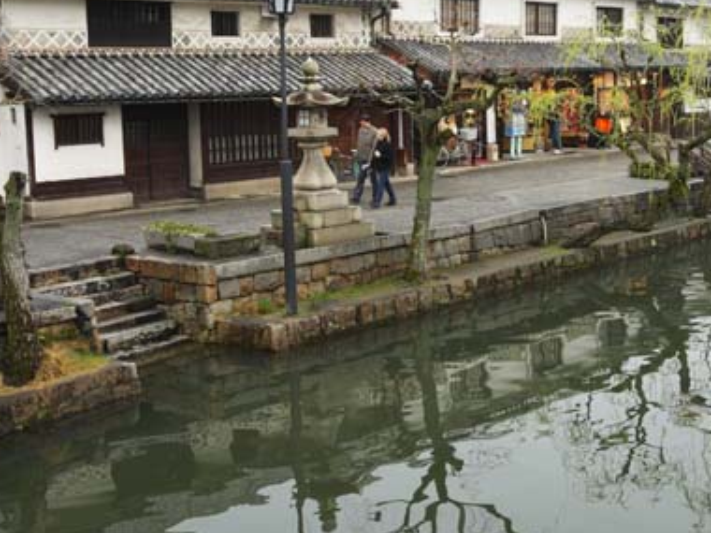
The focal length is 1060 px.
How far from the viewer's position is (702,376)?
48.9ft

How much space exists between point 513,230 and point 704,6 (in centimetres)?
834

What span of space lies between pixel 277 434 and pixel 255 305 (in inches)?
161

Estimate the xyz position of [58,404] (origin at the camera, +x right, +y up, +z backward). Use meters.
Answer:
(-3.60, -1.69, -14.23)

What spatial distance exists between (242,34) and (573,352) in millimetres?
14662

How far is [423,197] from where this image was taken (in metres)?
18.6

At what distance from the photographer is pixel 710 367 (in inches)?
603

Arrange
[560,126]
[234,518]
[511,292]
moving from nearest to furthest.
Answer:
[234,518], [511,292], [560,126]

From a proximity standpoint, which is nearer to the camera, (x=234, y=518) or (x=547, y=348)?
(x=234, y=518)

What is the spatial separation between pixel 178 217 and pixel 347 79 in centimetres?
667

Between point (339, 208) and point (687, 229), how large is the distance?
985 centimetres

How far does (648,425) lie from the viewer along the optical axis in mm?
13210

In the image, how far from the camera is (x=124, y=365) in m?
15.0

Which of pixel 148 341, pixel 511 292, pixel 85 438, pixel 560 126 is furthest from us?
pixel 560 126

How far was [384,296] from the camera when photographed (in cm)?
1831

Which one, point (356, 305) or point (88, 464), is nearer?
point (88, 464)

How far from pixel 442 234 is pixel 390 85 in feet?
29.8

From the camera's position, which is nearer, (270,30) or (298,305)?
(298,305)

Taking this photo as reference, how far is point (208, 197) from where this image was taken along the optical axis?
86.0ft

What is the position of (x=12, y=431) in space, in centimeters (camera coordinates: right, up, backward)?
(-401, -193, -1378)

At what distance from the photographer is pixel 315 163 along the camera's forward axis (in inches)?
744

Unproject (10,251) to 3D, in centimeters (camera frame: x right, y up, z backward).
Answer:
(-409, 23, -1378)

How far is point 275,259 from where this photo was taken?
17802 mm
